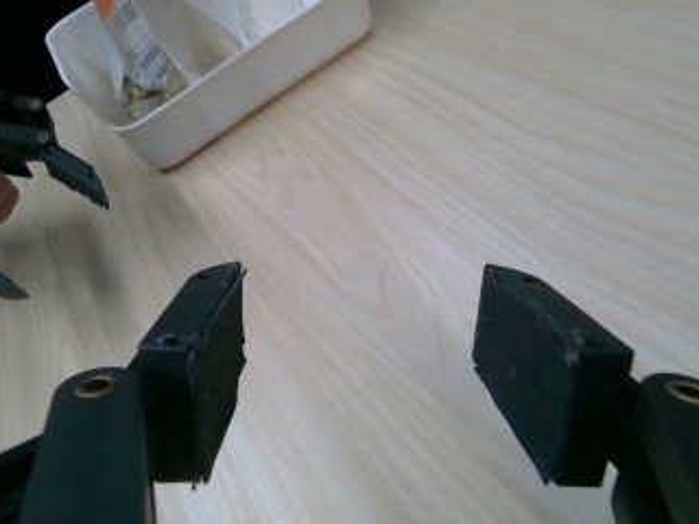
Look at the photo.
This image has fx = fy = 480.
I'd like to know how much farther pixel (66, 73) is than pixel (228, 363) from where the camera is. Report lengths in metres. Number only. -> 0.241
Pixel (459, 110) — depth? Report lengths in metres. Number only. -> 0.305
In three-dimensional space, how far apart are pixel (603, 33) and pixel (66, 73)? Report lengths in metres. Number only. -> 0.363
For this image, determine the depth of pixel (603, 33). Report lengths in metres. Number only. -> 0.306
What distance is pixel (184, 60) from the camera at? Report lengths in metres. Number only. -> 0.437
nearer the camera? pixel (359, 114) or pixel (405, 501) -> pixel (405, 501)
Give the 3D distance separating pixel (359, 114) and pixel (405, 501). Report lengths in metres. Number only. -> 0.246
